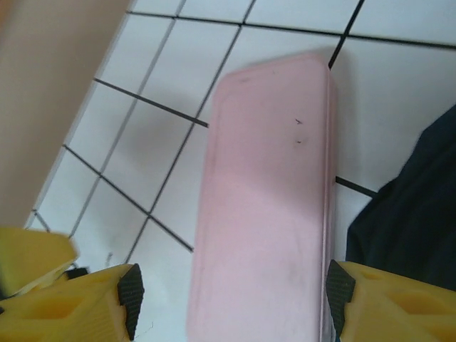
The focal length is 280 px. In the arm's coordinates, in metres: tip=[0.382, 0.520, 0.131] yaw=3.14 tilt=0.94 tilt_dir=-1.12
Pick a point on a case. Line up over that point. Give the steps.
Case: pixel (267, 206)
Going straight down, the gripper lands at: (305, 276)
Gap right in the image ~ -0.018 m
Gap up in the image ~ 0.041 m
Image right, in the arm's axes = (cos(yaw), sin(yaw)) = (cos(3.14), sin(3.14)) = (-1.000, 0.002)
Image up, in the arm's axes = (-sin(yaw), cos(yaw)) = (-0.002, -1.000)
Move = gap right * image right + gap up * image up = -0.018 * (-1.000, 0.002) + 0.041 * (-0.002, -1.000) = (0.018, -0.041) m
Goal = tip + move = (0.382, 0.520) + (0.018, -0.041) = (0.400, 0.479) m
Distance to move = sqrt(0.018**2 + (-0.041)**2) = 0.045 m
Lined up to begin with (within 0.02 m)? 0.045 >= 0.02, so no
